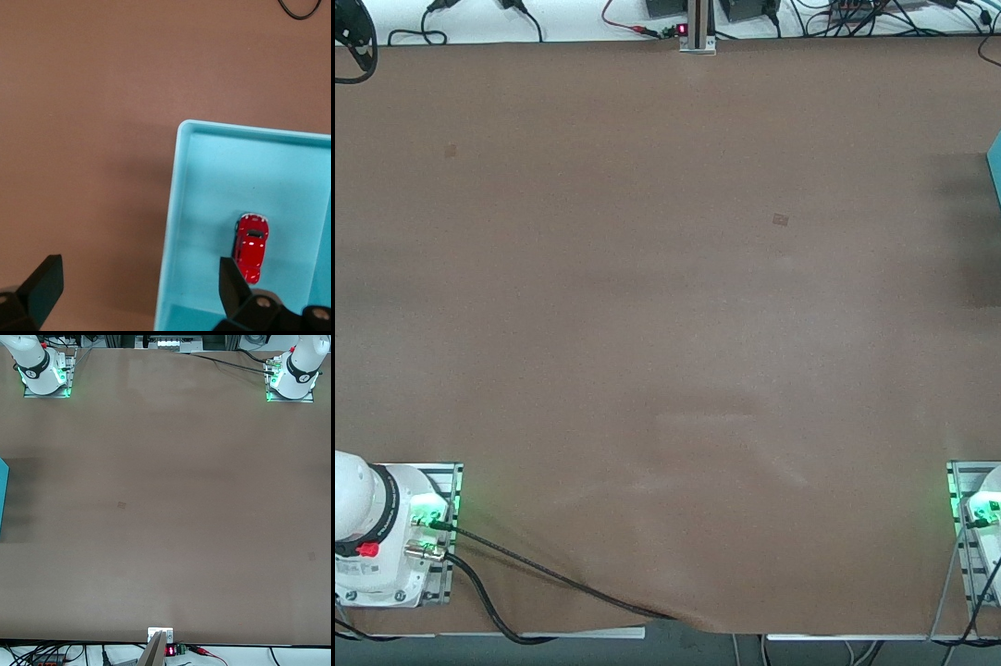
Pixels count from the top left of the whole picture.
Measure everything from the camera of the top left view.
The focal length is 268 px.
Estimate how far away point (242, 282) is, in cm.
12.0
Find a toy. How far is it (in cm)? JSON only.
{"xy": [252, 246], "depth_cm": 38.7}
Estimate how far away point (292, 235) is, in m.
0.414
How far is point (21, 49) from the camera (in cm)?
45.0
